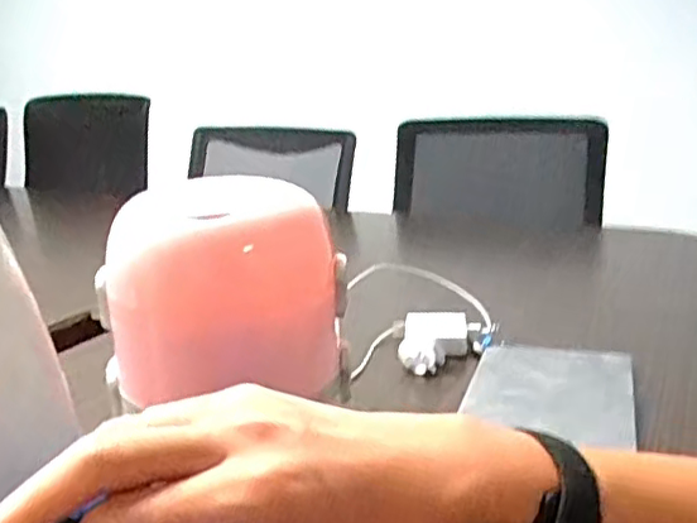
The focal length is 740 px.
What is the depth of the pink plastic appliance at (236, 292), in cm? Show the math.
Opposite edges: (94, 285), (346, 285)
Actual size ≈ 18.3 cm
Size in the image = 346 - 94 = 252 px
Depth = focal length · actual size / size in the image = 740 · 18.3 / 252 = 53.7 cm
